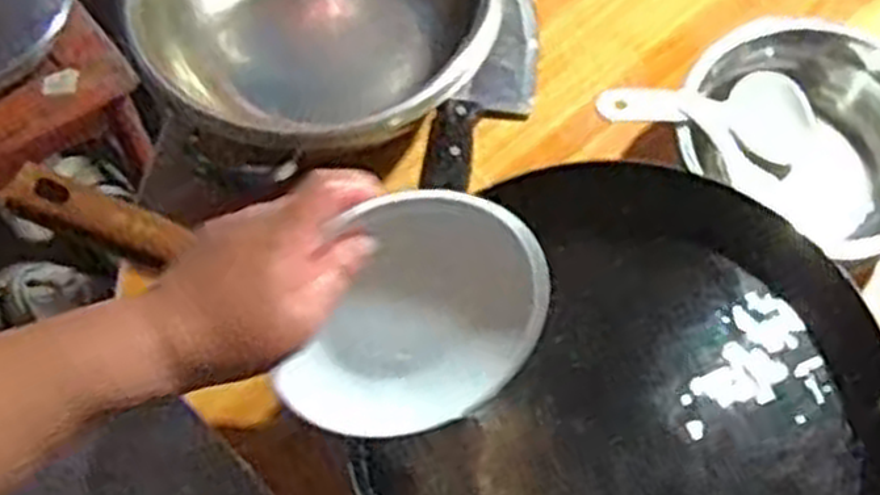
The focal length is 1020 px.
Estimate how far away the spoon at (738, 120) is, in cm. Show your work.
Opposite edges: (602, 93), (806, 159)
Real size across the view ≈ 15.6 cm
Size in pixels = √((806 - 602)² + (159 - 93)²) = 214 px
Distance = focal length × real size / size in pixels = 1020 × 15.6 / 214 = 74.4 cm
